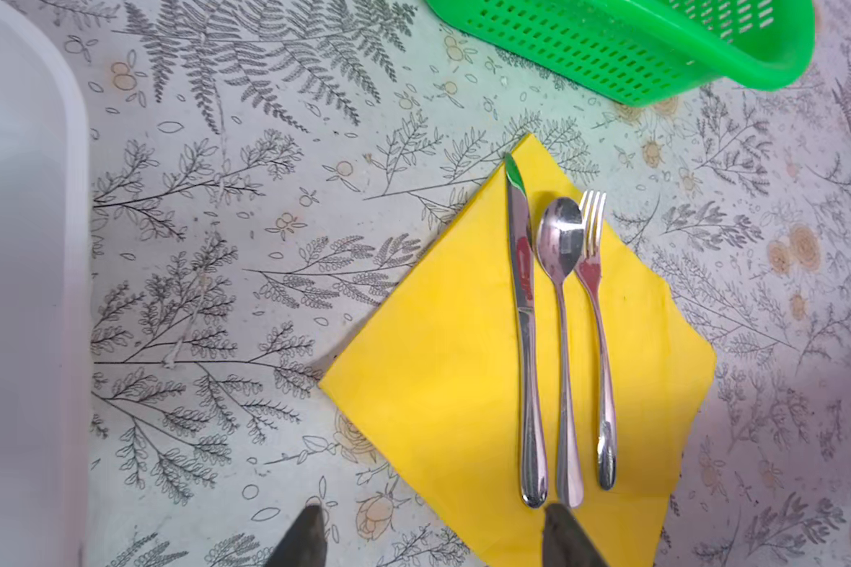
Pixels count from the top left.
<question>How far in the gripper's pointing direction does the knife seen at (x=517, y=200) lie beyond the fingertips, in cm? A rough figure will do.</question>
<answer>21 centimeters.</answer>
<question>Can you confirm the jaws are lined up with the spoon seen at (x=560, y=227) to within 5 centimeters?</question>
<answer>No.</answer>
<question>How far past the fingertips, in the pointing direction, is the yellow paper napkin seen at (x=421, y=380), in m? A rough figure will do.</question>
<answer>0.13 meters.</answer>
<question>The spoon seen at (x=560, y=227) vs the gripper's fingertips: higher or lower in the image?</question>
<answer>Higher.</answer>
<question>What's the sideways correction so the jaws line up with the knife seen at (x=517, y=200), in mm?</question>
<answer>52 millimeters right.</answer>
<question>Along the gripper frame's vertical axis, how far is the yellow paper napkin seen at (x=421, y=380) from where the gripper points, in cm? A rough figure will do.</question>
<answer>8 centimeters down.</answer>
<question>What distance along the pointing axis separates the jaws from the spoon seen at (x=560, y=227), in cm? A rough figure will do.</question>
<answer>20 centimeters.</answer>
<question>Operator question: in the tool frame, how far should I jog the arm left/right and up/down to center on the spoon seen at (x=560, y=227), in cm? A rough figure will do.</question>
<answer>8 centimeters right, 3 centimeters down.</answer>
